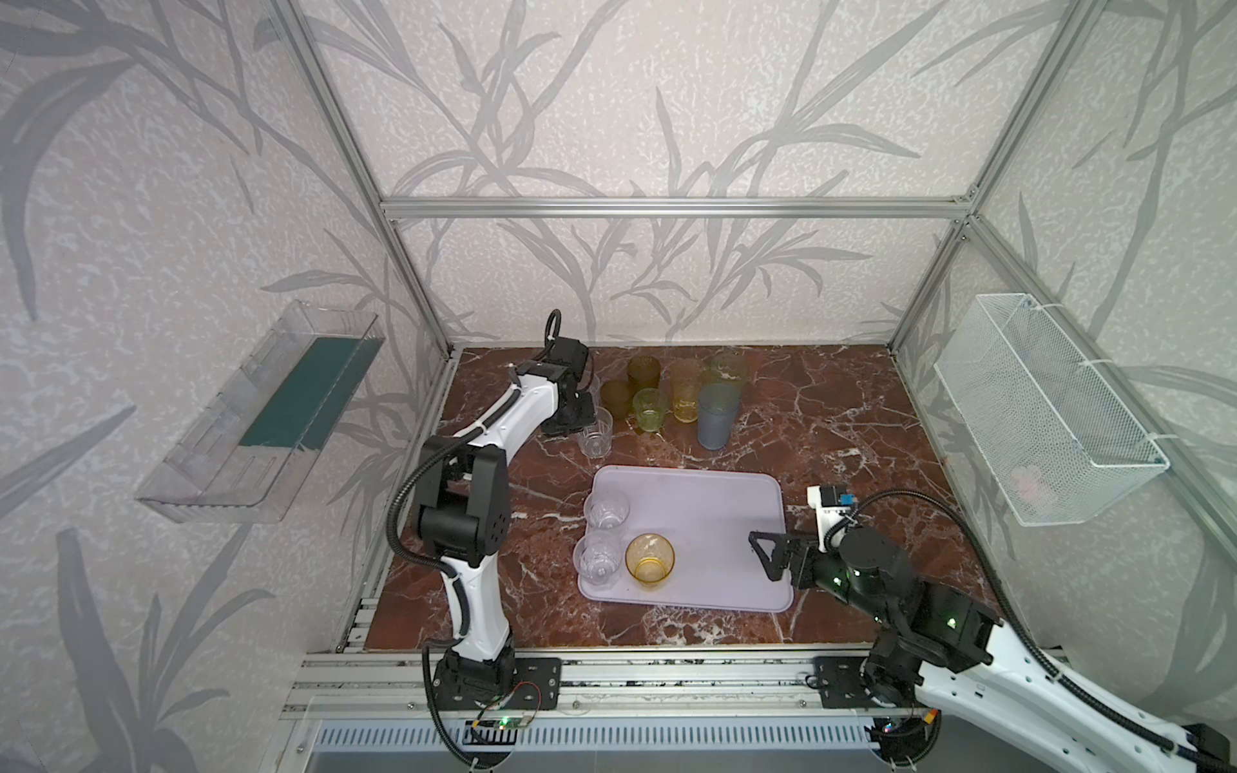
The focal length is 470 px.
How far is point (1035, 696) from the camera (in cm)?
49.4
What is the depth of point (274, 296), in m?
0.723
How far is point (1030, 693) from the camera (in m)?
0.496
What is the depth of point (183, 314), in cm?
58.2
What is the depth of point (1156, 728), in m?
0.460
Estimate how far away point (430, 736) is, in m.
0.712
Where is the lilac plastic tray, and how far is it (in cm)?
(706, 515), 96.7 cm
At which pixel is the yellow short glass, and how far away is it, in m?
(651, 557), 0.869 m
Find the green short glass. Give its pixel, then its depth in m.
(651, 404), 1.072 m
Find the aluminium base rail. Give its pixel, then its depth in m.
(325, 683), 0.766 m
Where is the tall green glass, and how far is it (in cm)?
(728, 361), 127.0 cm
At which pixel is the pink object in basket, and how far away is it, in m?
(1025, 480), 0.766 m
